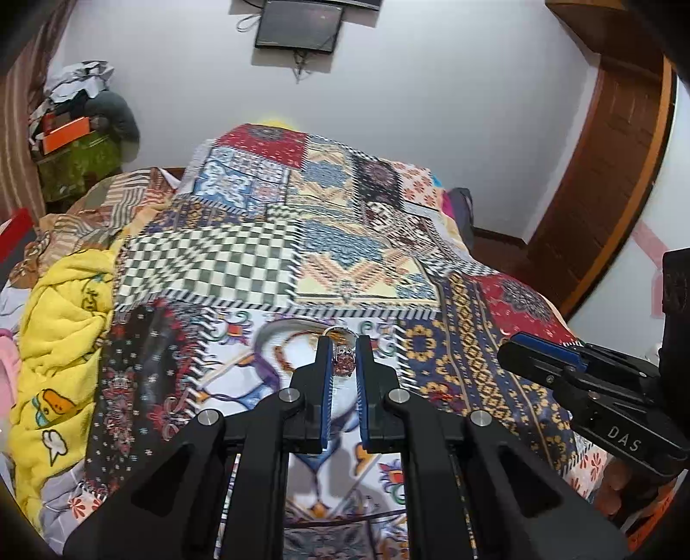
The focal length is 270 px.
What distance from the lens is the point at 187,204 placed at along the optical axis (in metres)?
0.434

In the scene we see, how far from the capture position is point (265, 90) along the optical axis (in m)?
1.084

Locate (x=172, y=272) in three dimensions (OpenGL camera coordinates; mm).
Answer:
(-202, 7, -260)

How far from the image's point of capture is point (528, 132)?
4.331 ft

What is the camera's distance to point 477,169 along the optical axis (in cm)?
152.9

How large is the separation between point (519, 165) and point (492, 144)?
0.319 meters

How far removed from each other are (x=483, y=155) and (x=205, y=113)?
172.9 cm

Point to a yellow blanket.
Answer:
(64, 322)

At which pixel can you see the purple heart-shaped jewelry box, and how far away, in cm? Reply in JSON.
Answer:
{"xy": [276, 344], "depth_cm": 21.5}

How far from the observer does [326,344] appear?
110 millimetres

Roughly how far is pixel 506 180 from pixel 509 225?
1.489 feet

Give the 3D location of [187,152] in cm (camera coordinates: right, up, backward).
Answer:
(-92.8, 73.6, -122.2)

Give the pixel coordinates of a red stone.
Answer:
[344,360]

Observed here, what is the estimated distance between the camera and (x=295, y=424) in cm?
7.0

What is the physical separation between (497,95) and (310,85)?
1.143 meters

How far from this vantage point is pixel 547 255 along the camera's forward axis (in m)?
1.633

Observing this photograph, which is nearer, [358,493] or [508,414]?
[358,493]

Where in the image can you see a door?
[604, 172]

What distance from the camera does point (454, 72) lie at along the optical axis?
42.30 inches

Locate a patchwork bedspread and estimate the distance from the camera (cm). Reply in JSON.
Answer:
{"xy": [353, 258], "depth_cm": 32.7}

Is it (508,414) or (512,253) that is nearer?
(508,414)

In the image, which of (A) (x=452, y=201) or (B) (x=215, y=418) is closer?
(B) (x=215, y=418)
